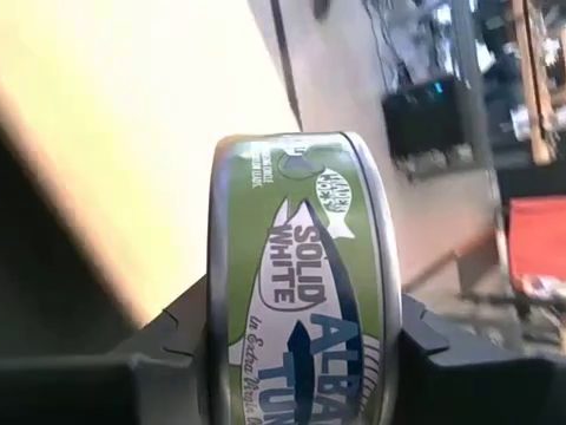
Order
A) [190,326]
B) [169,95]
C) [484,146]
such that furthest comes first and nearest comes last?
[484,146], [169,95], [190,326]

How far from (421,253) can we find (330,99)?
1.416 meters

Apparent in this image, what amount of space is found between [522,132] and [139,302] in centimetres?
329.3

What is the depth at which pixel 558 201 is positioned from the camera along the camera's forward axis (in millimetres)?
3754

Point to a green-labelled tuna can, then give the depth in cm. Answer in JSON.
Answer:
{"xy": [298, 294], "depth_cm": 7.4}

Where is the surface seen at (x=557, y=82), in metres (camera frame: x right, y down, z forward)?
(1.909, -0.912, 2.822)

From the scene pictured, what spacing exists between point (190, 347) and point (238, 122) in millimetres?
225

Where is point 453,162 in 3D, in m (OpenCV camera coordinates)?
(1.187, -0.352, 2.785)

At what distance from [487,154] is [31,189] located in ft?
9.255

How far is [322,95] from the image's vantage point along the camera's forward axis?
2.203 m

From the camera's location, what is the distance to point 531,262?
399.4 centimetres

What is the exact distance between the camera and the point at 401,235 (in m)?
2.755

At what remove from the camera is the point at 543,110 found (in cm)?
268.9

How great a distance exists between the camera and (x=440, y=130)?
2.570 metres

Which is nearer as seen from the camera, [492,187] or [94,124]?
[94,124]

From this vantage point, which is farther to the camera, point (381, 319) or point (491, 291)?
point (491, 291)

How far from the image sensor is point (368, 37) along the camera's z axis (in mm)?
2700

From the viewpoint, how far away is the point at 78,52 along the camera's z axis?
0.614 feet
